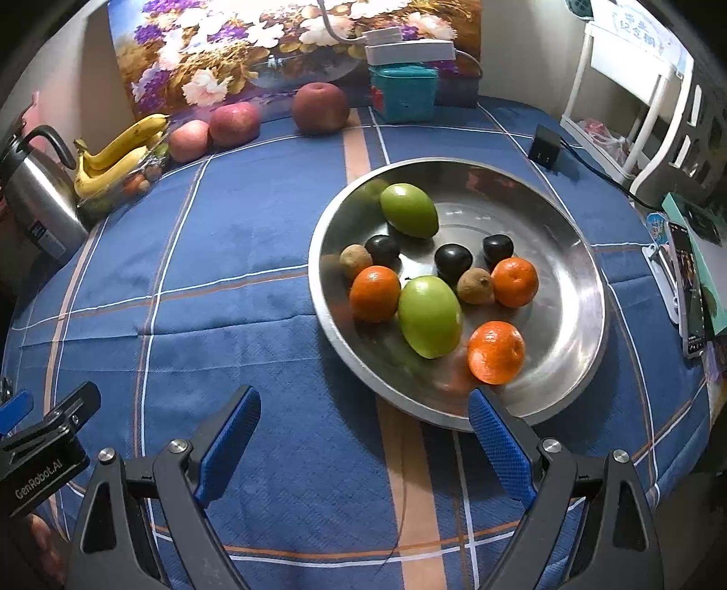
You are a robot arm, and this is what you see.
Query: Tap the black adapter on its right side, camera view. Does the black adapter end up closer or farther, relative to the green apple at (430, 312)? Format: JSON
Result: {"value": "closer"}
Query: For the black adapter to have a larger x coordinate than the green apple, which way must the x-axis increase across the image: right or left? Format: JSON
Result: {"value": "right"}
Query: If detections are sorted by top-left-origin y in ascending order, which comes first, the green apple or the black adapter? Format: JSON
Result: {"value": "the black adapter"}
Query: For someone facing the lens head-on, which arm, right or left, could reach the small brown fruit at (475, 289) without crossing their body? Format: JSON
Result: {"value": "left"}
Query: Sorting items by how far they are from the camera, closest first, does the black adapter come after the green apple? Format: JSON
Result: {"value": "yes"}
